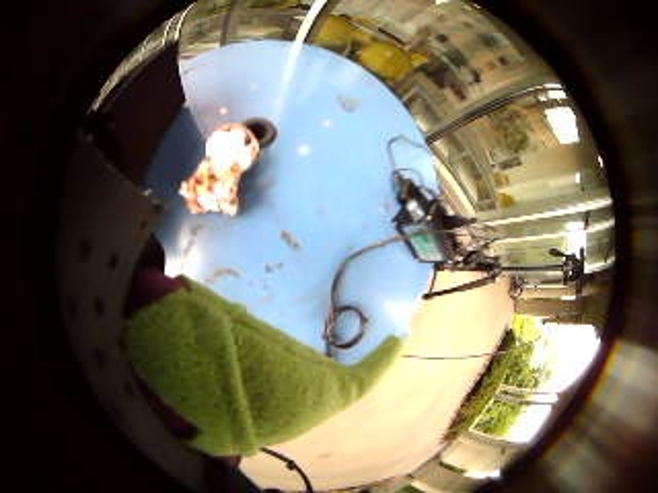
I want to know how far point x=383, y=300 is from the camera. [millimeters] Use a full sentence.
Measured from the camera, point x=383, y=300 is 323 mm away.
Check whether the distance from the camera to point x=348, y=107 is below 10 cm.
no
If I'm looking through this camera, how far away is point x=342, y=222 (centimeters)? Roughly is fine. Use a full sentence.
In camera coordinates, point x=342, y=222 has a depth of 29 cm.
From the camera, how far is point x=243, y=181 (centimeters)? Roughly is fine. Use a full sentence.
The camera is separated from point x=243, y=181 by 23 cm.
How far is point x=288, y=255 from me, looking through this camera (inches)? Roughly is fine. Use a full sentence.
Measured from the camera, point x=288, y=255 is 10 in away.
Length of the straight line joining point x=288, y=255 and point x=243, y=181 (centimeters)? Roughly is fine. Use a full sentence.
In the real scene, point x=288, y=255 and point x=243, y=181 are separated by 15 cm, point to point.
